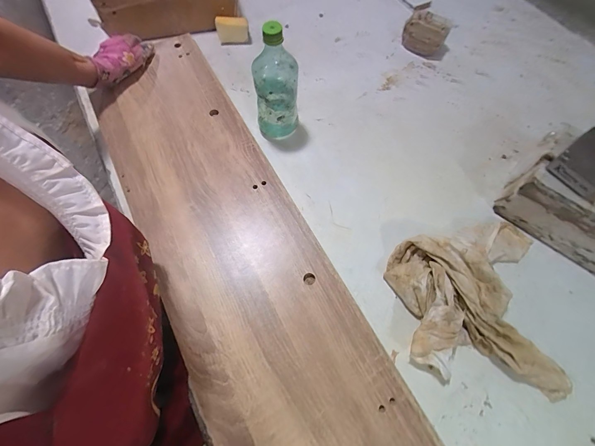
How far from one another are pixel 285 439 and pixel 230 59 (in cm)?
76.4

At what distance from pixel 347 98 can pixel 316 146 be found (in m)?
0.144

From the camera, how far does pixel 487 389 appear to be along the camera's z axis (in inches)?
16.77

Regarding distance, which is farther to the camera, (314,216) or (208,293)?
(314,216)

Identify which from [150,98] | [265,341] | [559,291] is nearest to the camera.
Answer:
[265,341]

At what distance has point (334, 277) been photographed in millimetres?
428

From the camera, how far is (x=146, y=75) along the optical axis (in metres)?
0.597

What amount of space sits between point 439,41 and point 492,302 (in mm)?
605

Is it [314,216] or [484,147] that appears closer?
[314,216]

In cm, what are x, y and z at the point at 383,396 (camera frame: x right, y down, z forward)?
(10.6, 21.5, 36.4)

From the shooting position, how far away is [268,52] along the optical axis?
1.664ft

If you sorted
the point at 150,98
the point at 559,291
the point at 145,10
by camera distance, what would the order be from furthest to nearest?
1. the point at 145,10
2. the point at 150,98
3. the point at 559,291

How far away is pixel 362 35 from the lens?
2.472 ft

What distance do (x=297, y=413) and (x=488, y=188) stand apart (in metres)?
0.511

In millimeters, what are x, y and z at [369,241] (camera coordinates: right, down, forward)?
(127, 32, 515)

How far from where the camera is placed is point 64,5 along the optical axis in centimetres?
84.9

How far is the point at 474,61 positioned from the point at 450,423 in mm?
752

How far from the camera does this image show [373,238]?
0.518 meters

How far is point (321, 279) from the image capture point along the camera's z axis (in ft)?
1.400

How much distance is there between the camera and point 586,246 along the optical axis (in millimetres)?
467

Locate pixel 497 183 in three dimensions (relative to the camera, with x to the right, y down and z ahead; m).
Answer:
(0.384, -0.077, 0.564)

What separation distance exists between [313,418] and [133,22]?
34.02 inches

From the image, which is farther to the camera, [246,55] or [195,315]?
[246,55]
